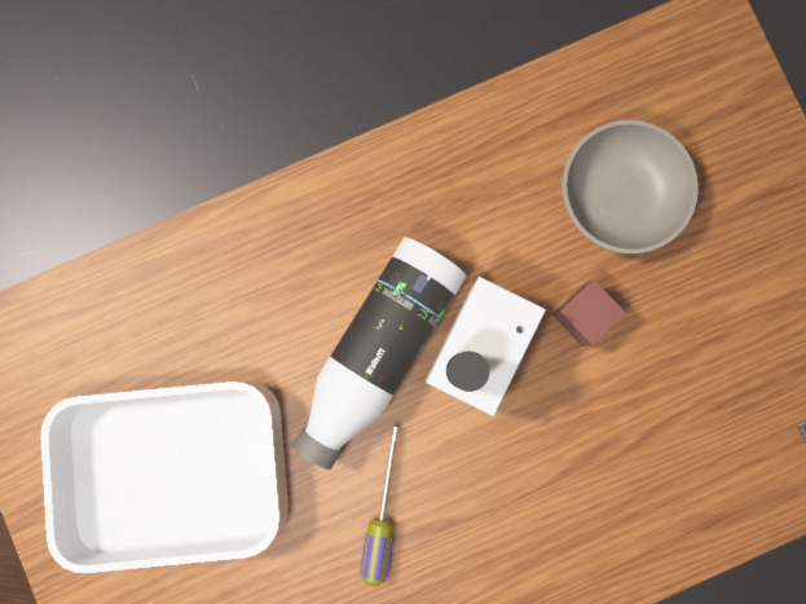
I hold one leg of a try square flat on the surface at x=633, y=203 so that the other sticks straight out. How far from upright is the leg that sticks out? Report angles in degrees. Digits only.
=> 0
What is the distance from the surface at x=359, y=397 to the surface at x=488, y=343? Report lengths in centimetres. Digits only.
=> 8.8
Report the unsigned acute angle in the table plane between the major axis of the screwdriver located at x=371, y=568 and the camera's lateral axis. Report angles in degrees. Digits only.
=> 81
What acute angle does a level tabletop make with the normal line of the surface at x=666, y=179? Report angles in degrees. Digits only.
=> 46
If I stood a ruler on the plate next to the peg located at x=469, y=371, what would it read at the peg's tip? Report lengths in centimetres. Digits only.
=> 4.4
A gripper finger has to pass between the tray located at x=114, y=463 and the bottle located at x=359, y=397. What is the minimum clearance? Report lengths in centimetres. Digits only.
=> 1.0
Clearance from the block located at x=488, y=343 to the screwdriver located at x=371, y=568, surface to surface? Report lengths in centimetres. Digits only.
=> 3.6
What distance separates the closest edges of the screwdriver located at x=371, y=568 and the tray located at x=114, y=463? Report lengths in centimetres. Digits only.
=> 5.5
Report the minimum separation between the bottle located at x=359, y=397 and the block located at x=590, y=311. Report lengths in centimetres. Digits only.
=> 6.5
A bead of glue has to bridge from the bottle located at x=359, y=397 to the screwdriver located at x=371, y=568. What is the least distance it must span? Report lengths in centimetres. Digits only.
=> 1.4
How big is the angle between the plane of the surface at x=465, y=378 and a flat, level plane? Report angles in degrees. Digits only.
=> 0
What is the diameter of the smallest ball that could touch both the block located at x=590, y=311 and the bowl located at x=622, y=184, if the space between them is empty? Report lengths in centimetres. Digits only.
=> 2.2
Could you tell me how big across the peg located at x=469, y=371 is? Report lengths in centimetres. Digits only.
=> 2.2
